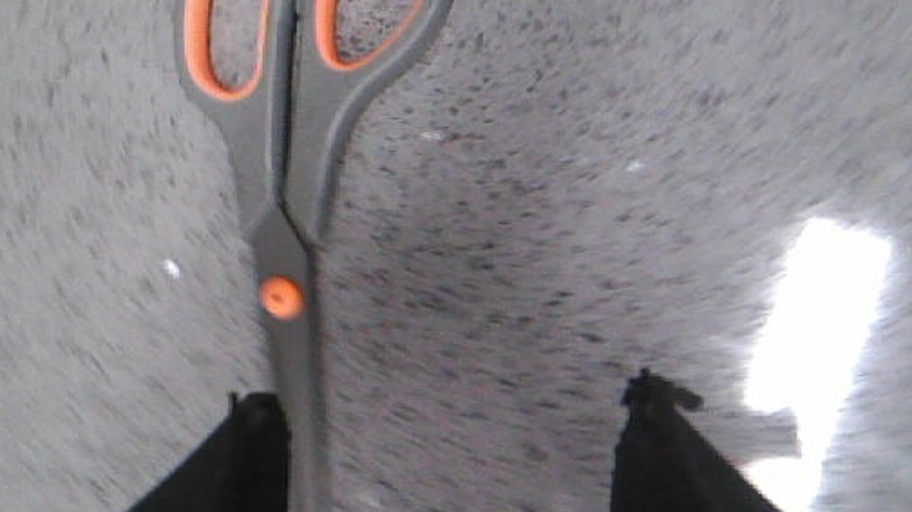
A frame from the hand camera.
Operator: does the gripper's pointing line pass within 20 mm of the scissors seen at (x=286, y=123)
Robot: no
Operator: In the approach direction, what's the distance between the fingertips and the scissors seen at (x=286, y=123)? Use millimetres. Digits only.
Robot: 144
